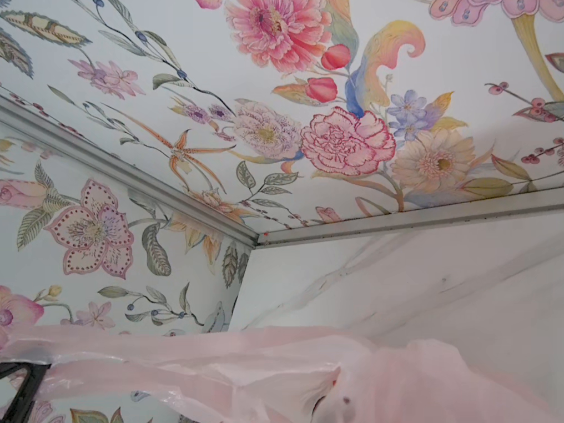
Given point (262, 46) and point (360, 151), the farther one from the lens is point (360, 151).
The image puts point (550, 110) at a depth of 362 mm.
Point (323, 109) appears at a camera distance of 480 mm.
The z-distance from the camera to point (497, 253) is 445 mm.
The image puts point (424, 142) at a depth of 467 mm.
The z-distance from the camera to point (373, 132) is 488 mm.
